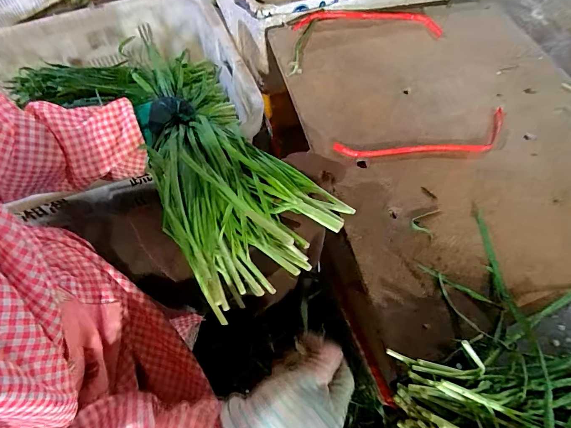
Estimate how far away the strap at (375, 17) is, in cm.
65.8
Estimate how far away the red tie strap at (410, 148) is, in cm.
52.3
